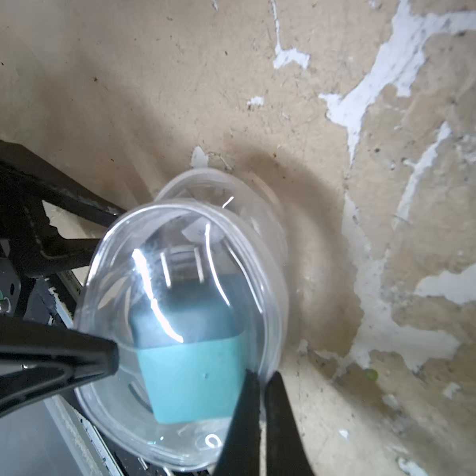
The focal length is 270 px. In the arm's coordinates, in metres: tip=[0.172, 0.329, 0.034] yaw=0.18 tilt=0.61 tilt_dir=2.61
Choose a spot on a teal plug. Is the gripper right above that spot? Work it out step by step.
Teal plug: pixel (195, 382)
Where the gripper would land: (289, 354)
Offset right in the image ≈ -0.019 m
Offset up in the image ≈ 0.002 m
Image right, in the arm's axes = (cos(yaw), sin(yaw)) = (cos(0.18), sin(0.18)) = (0.984, 0.179)
Image up, in the arm's axes = (-sin(yaw), cos(yaw)) = (-0.179, 0.984)
Move = offset right × image right + offset up × image up = -0.019 × (0.984, 0.179) + 0.002 × (-0.179, 0.984) = (-0.019, -0.001) m
New position = tip + move = (0.172, 0.329) + (-0.019, -0.001) = (0.153, 0.328) m
Distance to move = √((-0.019)² + (-0.001)²) = 0.019 m
Lined up (within 0.02 m)? 0.019 < 0.02, so yes
